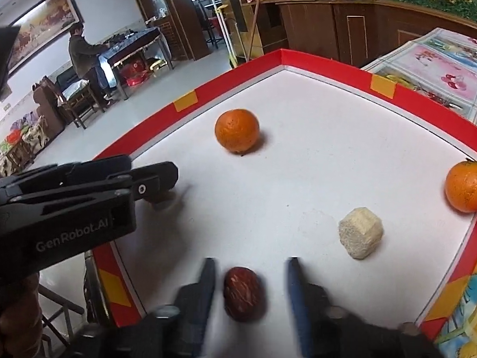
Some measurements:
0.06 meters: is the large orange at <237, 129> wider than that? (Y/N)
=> N
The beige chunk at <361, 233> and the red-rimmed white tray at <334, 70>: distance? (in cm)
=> 19.0 centimeters
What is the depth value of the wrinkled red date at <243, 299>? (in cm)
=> The depth is 11.3 centimeters.
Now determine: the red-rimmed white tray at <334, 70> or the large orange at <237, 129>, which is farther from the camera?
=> That would be the red-rimmed white tray.
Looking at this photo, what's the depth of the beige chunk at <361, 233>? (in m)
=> I'd estimate 0.112 meters.
